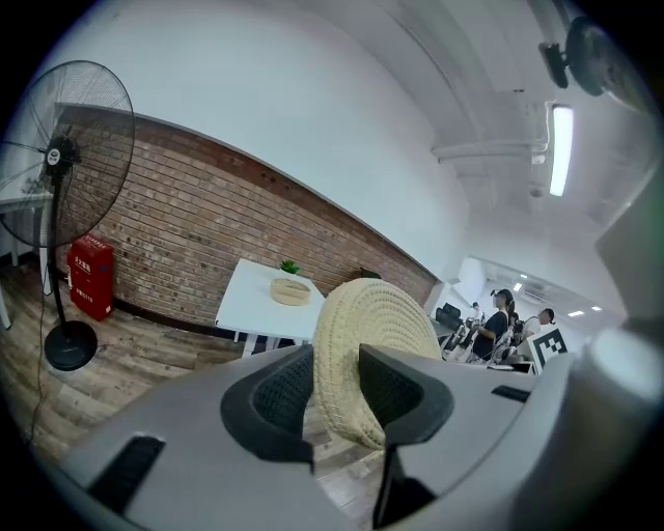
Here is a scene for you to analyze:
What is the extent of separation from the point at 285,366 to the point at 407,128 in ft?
6.979

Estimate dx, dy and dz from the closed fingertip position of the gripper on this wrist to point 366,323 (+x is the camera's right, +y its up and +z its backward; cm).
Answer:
(1.9, 0.7, -1.4)

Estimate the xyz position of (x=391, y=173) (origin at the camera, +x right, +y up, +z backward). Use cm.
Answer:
(56.1, 91.9, -135.4)

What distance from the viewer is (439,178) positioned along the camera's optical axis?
173.8cm

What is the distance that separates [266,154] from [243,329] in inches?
40.64

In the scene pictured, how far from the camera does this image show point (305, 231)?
1.278 m

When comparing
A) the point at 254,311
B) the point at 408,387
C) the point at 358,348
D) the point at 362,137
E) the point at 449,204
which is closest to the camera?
the point at 408,387

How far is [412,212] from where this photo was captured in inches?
64.70

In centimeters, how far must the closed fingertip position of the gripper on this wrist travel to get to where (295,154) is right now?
120.1

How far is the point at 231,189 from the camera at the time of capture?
91.9cm

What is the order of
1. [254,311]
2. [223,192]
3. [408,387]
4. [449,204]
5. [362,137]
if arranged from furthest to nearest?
[449,204] → [362,137] → [223,192] → [254,311] → [408,387]

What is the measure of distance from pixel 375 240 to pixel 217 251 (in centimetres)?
147.6

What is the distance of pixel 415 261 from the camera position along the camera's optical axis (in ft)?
7.136

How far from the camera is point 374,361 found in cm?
9.2

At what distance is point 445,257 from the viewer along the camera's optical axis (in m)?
2.391

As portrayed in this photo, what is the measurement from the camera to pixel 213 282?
3.374ft

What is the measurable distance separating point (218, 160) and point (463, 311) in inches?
232.25

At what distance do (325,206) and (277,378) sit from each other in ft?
4.443

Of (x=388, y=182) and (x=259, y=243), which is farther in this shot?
(x=388, y=182)

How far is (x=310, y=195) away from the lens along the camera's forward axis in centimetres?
120.5

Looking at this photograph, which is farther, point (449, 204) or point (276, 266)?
point (449, 204)

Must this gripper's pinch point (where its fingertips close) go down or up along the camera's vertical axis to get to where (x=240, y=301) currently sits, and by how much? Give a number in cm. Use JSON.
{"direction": "down", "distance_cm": 8.5}

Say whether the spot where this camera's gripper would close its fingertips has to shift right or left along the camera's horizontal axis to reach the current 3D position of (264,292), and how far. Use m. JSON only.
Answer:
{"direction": "left", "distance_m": 0.365}

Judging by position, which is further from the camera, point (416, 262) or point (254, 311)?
point (416, 262)

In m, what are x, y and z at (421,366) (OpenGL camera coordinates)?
(0.048, -0.054, -0.071)

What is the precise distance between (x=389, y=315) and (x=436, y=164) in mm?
2422

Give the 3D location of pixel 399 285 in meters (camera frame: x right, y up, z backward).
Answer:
(0.943, -0.265, -2.150)
